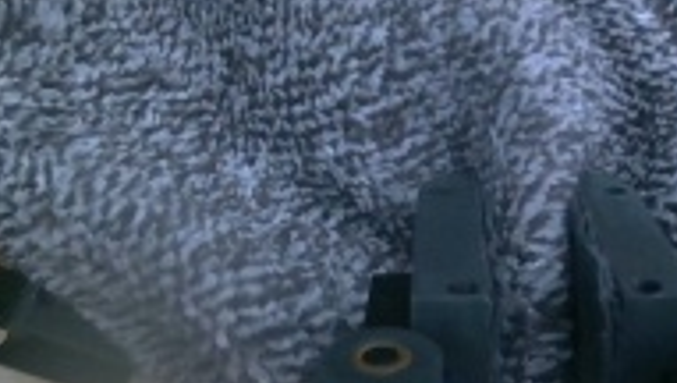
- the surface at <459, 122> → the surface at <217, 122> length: 28 mm.
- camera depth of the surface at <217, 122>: 93 mm.
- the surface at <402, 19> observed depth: 95 mm.
